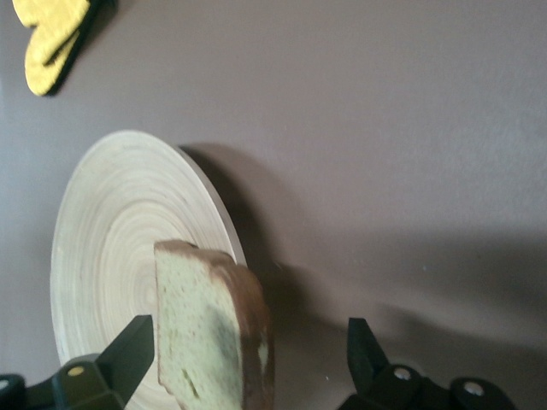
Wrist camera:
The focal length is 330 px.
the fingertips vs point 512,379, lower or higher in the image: Higher.
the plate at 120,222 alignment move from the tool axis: Left: 142 mm, up: 24 mm.
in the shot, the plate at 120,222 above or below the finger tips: Above.
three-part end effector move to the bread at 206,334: Left: 29 mm, down: 18 mm, forward: 26 mm.
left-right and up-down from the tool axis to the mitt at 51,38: Left: 264 mm, up: 238 mm.
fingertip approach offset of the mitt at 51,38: 274 mm.
